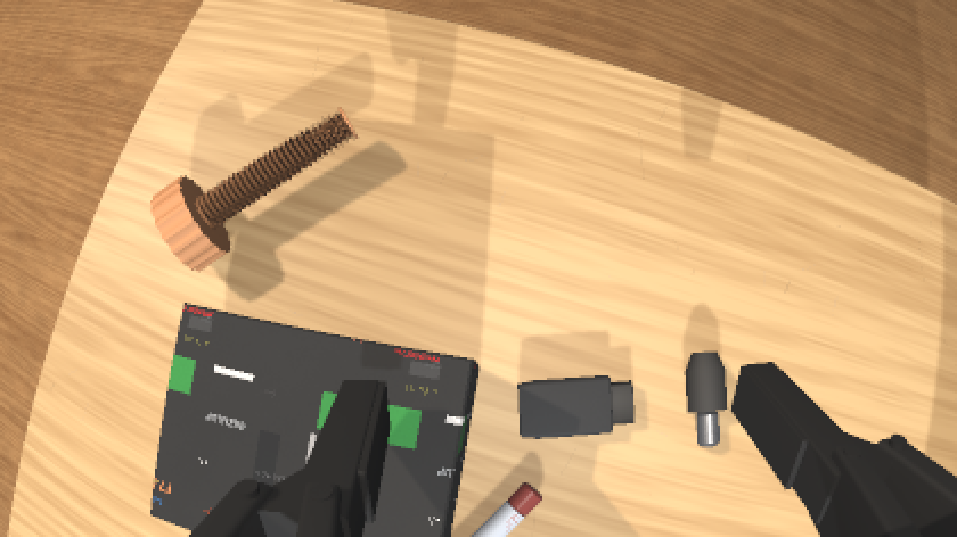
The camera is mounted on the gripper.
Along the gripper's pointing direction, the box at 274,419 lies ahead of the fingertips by 1 centimetre.
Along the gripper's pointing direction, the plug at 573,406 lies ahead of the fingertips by 5 centimetres.
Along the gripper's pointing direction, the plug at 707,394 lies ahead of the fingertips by 4 centimetres.
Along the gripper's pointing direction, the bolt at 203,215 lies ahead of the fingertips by 8 centimetres.
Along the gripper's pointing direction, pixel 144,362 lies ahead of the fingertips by 7 centimetres.
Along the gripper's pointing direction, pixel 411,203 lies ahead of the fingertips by 10 centimetres.
